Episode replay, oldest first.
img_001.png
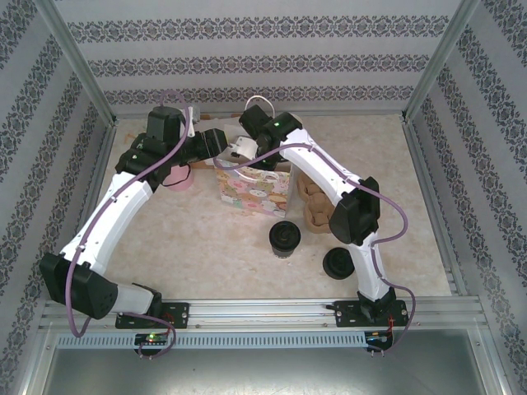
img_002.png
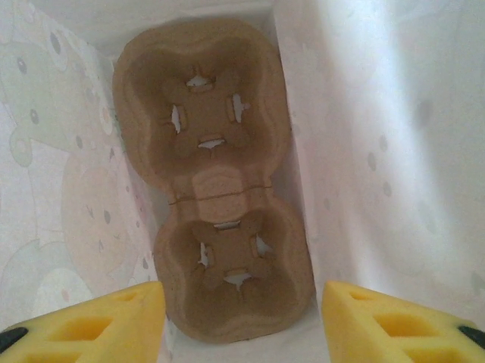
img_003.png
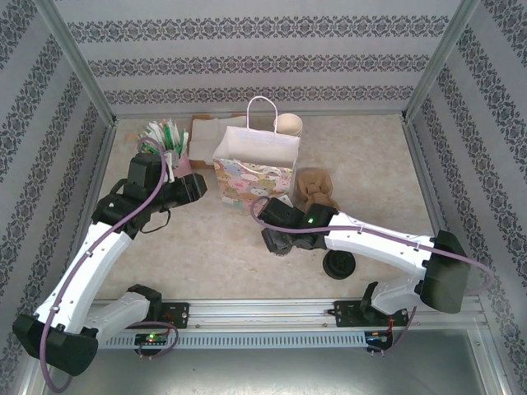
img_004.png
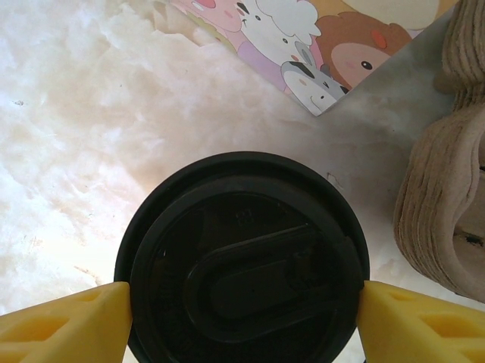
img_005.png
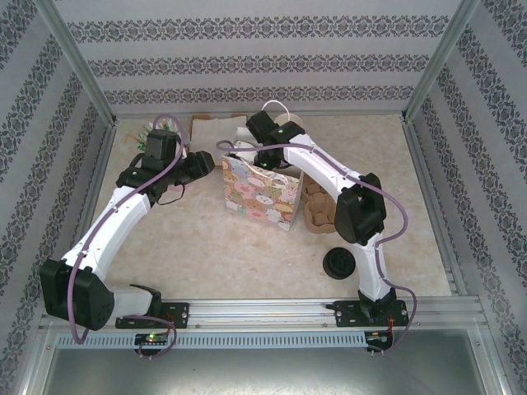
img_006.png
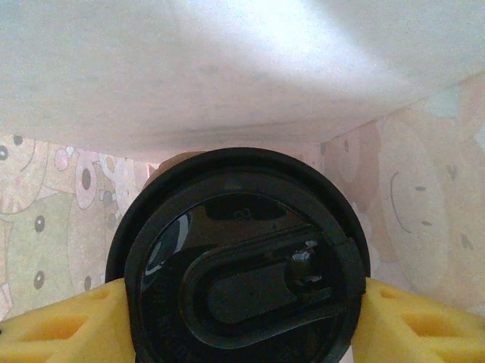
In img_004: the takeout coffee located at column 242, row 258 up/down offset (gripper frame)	Up: 1.6 centimeters.
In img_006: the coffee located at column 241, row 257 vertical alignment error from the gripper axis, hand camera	Up: 1.8 centimeters.
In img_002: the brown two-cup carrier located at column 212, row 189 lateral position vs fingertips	Left: 2.0 centimeters.
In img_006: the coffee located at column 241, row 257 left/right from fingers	Left: 0.1 centimeters.
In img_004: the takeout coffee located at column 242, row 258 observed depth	8.6 centimeters.
